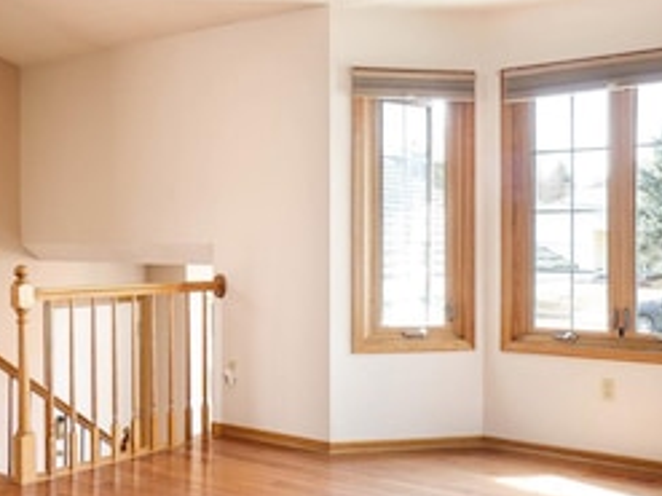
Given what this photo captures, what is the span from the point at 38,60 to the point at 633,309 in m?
4.90

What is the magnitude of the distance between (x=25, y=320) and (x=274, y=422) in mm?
1601

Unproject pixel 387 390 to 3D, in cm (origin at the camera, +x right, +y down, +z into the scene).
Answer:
(33, 83, 484)

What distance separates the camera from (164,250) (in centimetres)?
580

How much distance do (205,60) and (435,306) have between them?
2198mm

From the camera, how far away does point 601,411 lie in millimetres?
4455

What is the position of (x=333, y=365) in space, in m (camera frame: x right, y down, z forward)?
(0.02, 0.68, 4.79)

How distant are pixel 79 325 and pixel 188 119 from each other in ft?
8.17

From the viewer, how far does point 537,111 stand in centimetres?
472

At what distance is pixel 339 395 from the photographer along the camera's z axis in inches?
189

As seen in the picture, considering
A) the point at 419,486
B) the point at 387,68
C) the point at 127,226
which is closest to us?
the point at 419,486

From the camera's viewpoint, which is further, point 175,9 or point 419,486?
point 175,9

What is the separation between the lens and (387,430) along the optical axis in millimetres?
4822

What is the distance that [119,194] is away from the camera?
6120 mm

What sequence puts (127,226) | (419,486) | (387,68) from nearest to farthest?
(419,486) → (387,68) → (127,226)

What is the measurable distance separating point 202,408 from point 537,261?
7.26ft

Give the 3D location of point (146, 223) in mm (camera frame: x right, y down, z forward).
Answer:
(-1270, -159, 5901)

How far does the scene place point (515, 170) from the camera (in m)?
4.77

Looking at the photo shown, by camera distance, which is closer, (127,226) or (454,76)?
(454,76)

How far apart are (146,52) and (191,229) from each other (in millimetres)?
1323

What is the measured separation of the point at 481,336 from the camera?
4886mm

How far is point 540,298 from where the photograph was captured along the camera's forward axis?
15.5 ft
